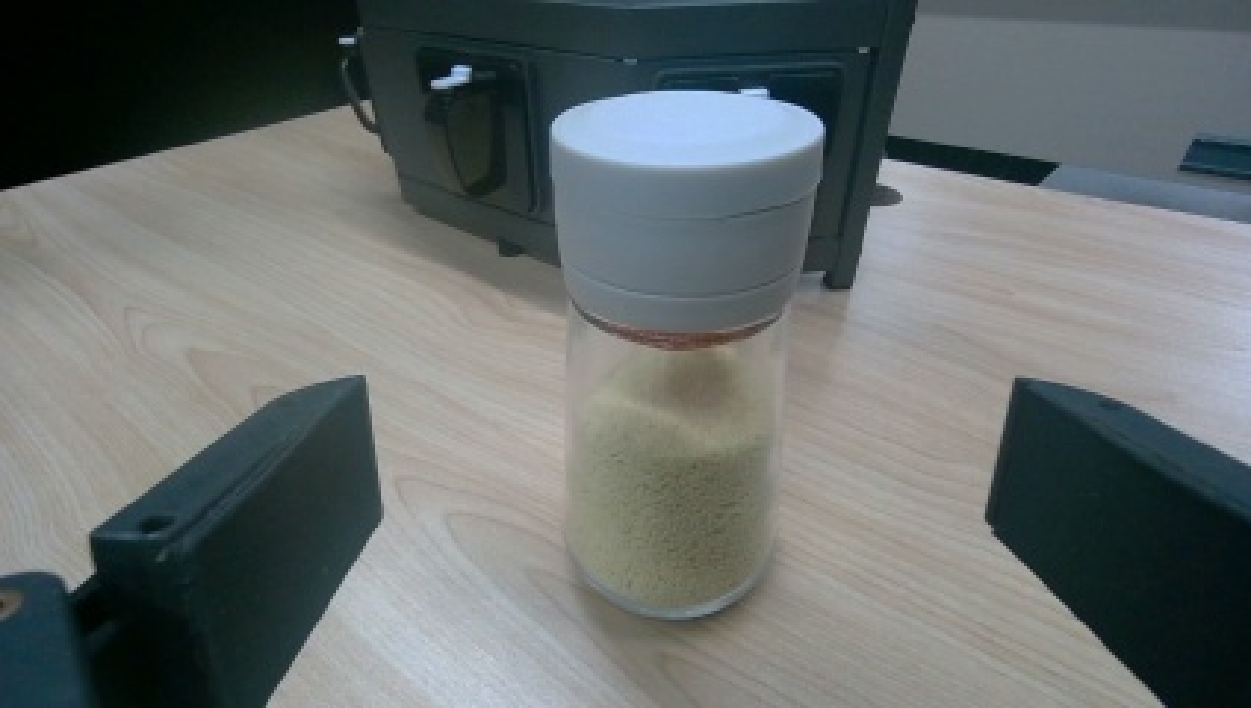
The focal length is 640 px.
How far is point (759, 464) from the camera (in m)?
0.192
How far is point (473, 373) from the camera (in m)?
0.339
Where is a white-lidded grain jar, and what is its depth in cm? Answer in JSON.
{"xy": [683, 166], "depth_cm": 13.3}
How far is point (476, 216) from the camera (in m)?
0.464
